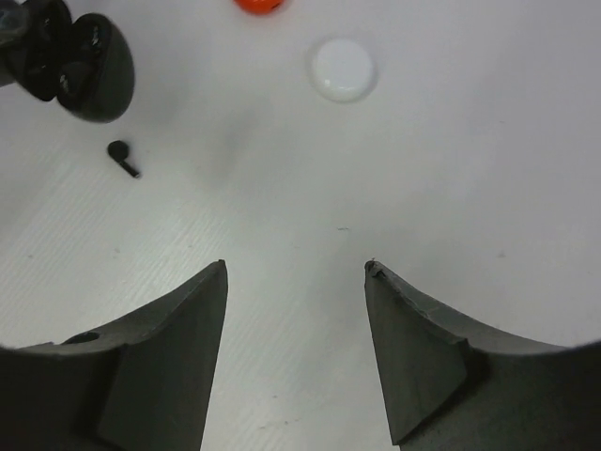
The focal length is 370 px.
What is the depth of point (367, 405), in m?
0.274
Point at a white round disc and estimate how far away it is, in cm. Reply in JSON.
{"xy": [343, 68], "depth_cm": 27.9}
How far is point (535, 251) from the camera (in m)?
0.285
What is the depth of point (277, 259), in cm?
28.3
